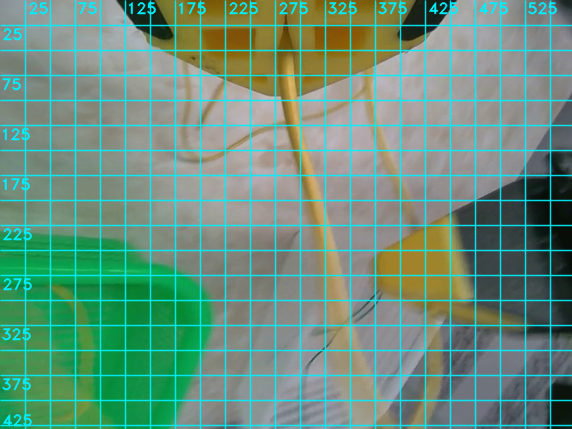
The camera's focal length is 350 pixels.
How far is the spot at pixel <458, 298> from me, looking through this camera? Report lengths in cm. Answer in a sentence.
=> In camera coordinates, the spot at pixel <458, 298> has a depth of 13.1 centimeters.
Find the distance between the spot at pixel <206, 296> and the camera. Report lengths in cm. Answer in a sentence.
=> The camera is separated from the spot at pixel <206, 296> by 25.5 centimeters.
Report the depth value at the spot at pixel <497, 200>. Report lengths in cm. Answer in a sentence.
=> In this image, the depth of the spot at pixel <497, 200> is roughly 14.3 centimeters.
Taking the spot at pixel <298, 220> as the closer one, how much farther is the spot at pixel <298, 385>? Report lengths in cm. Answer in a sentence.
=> Subtracting the depth of the spot at pixel <298, 220> from that of the spot at pixel <298, 385> gives 15.1 centimeters.
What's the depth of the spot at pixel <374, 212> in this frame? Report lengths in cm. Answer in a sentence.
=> In this image, the depth of the spot at pixel <374, 212> is roughly 46.5 centimeters.
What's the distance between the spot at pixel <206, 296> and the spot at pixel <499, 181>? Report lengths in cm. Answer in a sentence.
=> As the crow flies, the spot at pixel <206, 296> to the spot at pixel <499, 181> is 56.3 centimeters.
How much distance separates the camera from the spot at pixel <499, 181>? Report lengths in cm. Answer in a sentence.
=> The range from the camera to the spot at pixel <499, 181> is 60.4 centimeters.
